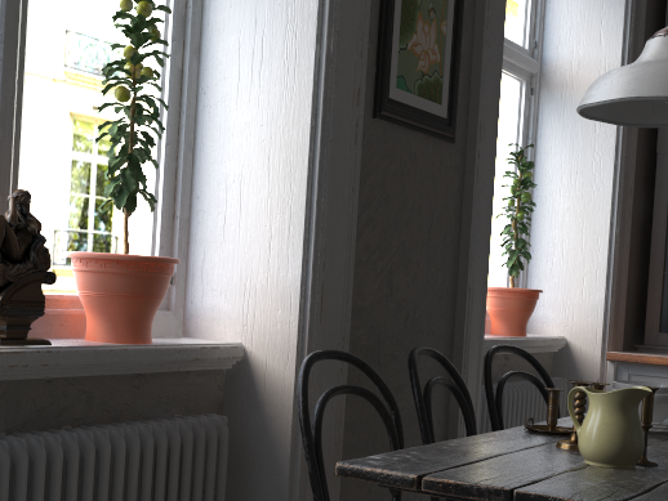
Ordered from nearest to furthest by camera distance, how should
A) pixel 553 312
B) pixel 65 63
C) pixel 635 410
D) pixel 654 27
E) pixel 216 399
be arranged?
pixel 635 410, pixel 216 399, pixel 553 312, pixel 654 27, pixel 65 63

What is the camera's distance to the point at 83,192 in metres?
7.86

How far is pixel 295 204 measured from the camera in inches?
115

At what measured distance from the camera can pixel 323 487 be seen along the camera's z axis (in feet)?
8.30

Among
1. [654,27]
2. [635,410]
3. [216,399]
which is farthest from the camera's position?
[654,27]

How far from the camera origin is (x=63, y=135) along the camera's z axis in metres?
7.68

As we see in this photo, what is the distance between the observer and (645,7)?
524 cm

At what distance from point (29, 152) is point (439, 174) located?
451 centimetres

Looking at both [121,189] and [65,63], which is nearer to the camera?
[121,189]

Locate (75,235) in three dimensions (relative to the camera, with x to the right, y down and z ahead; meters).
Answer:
(-1.78, -0.11, 7.81)

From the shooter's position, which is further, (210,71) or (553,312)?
(553,312)

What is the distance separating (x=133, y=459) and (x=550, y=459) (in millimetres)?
915

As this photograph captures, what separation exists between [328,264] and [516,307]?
6.41ft

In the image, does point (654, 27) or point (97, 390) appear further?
point (654, 27)

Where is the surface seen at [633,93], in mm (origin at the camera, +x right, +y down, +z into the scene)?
(562, -294, 2185)

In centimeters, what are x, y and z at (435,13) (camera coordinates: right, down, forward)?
(30, -71, 347)

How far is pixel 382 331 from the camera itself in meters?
3.28

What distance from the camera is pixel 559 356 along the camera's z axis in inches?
202

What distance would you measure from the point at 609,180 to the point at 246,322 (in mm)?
2597

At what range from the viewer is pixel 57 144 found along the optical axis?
301 inches

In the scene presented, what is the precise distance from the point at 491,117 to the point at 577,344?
164 centimetres

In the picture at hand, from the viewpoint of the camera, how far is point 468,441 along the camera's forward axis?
2646 millimetres

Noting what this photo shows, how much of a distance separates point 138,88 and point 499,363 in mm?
2403
